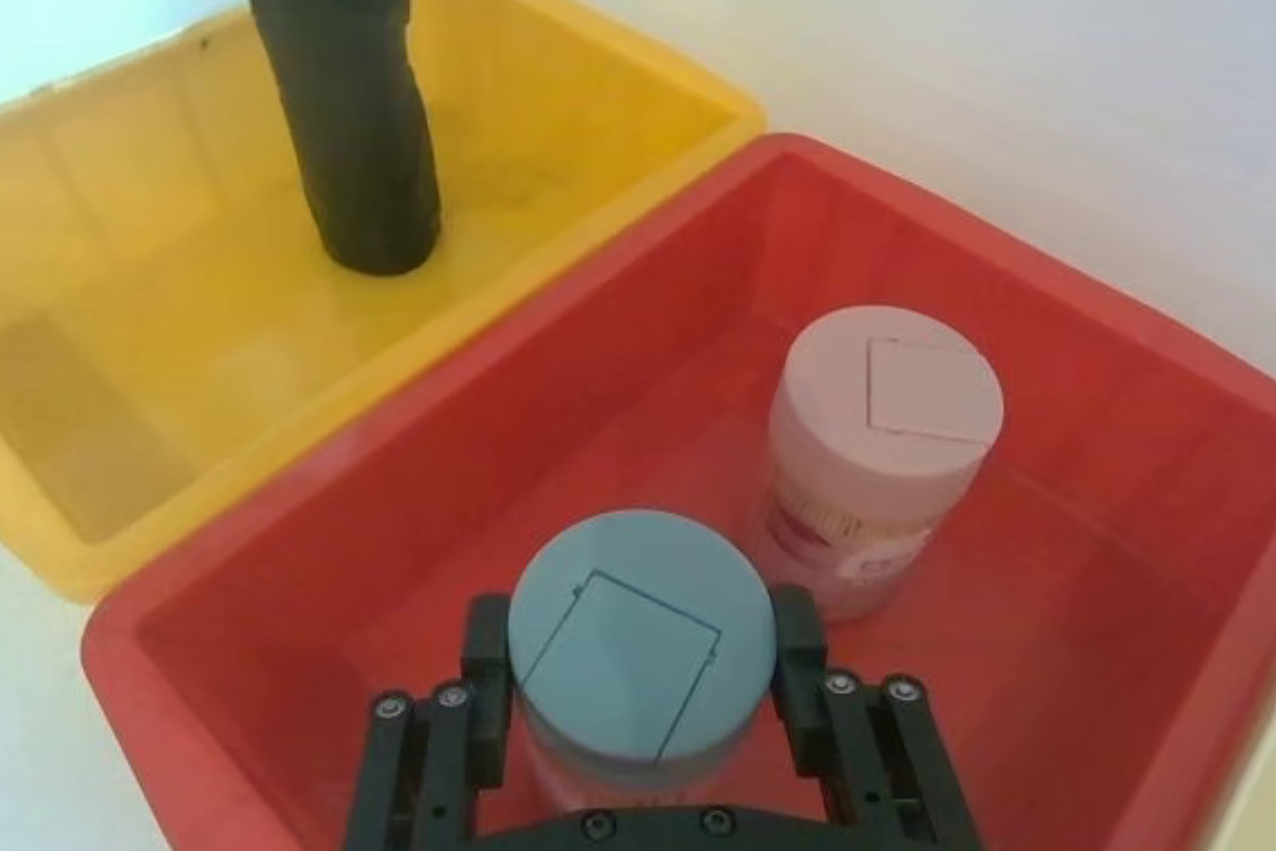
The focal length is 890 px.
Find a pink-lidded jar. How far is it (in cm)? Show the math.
Position in the image: (885, 417)
Edges: (774, 397), (946, 512)
Span in pixels = √((946 - 774)² + (512 - 397)²) = 207 px
Actual span ≈ 4.7 cm
Depth = focal length · actual span / span in pixels = 890 · 4.7 / 207 = 20.2 cm
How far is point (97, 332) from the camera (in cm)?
30.7
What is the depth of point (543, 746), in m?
0.163
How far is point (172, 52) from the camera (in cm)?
29.8
